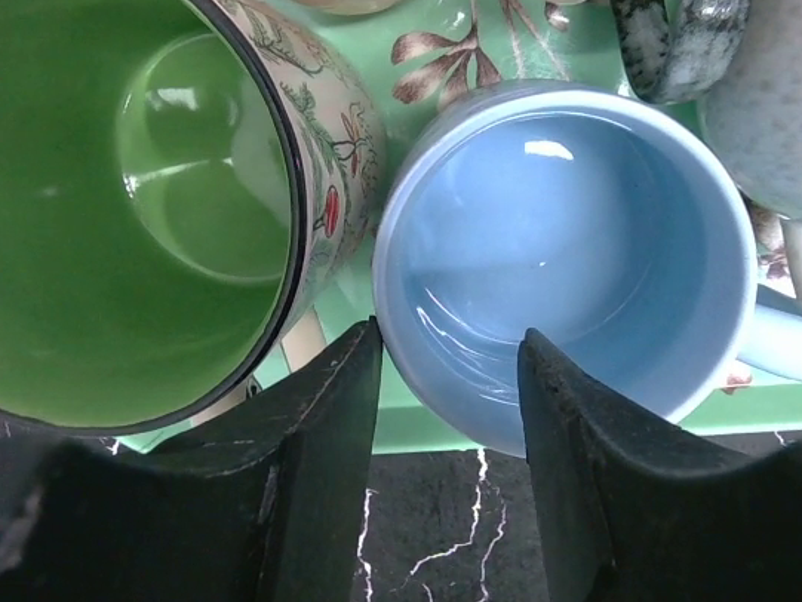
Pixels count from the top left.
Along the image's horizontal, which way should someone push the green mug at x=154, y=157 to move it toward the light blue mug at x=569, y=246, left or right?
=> right
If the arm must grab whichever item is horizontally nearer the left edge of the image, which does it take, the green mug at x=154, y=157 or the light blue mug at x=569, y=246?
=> the green mug
